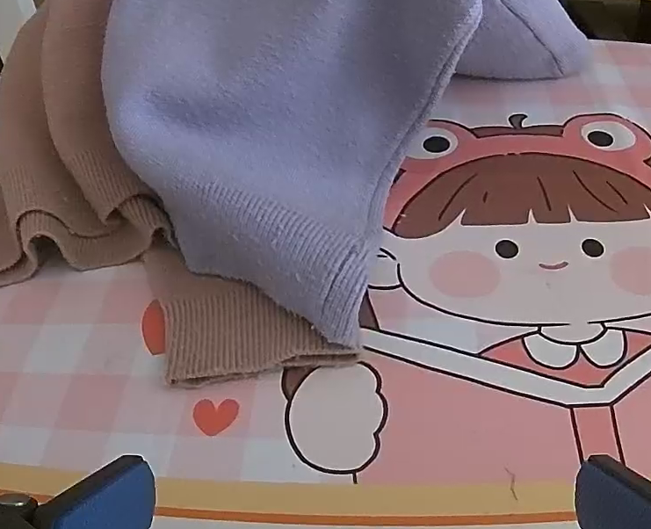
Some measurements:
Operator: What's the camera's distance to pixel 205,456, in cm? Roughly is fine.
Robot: Looks like 21 centimetres.
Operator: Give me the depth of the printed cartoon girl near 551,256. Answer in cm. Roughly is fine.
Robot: 26 centimetres.
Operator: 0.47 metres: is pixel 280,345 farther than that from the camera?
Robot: Nope.
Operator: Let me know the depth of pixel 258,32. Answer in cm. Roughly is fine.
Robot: It's about 26 centimetres away.
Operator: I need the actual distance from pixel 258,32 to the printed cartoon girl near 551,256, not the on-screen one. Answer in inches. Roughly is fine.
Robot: My estimate is 6 inches.
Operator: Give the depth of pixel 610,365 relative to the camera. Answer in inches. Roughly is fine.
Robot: Approximately 8 inches.
